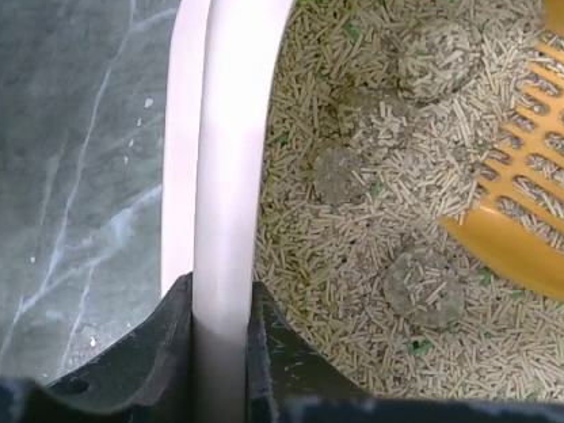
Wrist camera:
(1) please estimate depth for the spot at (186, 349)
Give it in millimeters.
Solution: 98
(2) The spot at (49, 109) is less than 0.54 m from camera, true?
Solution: yes
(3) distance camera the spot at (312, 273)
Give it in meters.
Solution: 0.238
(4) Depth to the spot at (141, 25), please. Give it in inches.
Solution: 10.0
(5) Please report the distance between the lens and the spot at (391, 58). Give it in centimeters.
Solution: 22.2
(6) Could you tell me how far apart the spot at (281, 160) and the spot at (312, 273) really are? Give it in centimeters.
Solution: 5.2
